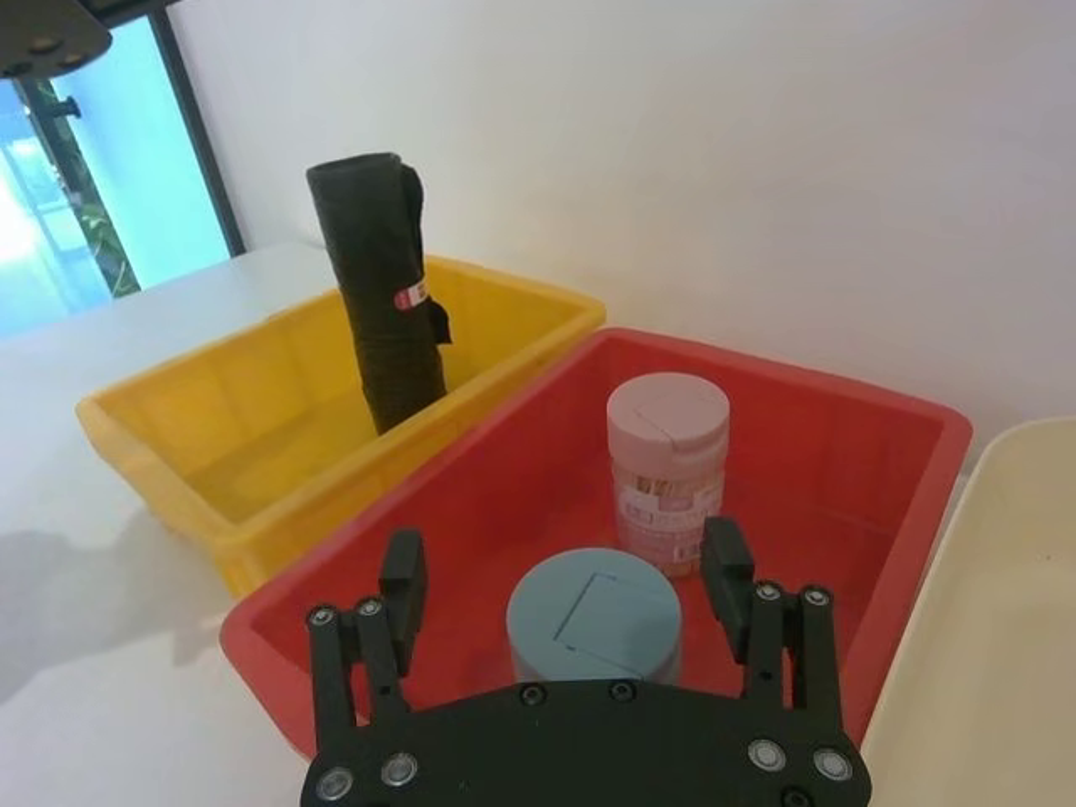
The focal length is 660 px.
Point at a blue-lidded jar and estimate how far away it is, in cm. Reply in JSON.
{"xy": [592, 614], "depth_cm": 18.3}
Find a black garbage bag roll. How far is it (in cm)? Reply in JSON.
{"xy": [379, 286], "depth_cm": 34.4}
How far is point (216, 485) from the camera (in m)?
0.379
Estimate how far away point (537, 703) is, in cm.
11.2
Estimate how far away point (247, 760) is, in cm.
24.5
